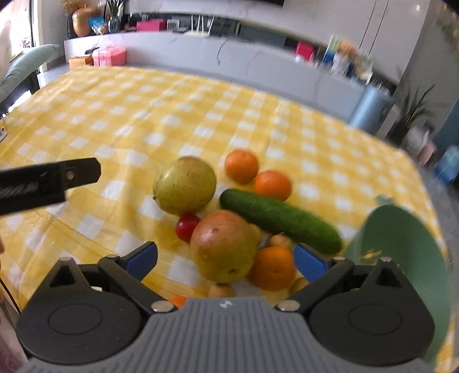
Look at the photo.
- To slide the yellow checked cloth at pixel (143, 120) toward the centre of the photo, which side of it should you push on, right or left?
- Left.
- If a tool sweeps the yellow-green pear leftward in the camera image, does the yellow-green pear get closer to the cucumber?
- No.
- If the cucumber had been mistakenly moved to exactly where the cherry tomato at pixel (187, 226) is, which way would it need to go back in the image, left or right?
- Right.
